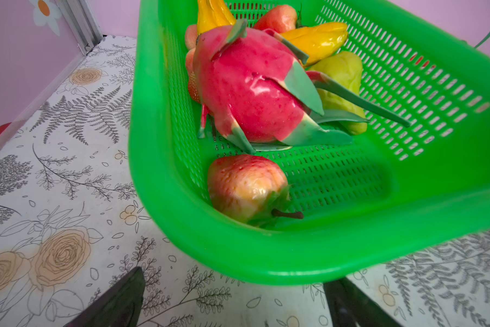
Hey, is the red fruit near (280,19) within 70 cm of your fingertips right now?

yep

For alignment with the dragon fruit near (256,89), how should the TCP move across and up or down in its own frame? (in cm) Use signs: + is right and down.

[1.8, -7.7]

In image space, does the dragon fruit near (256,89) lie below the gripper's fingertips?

nope

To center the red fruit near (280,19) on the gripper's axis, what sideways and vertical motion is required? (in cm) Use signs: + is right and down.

[7.4, -15.7]

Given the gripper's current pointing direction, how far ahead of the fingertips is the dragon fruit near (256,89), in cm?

9.0

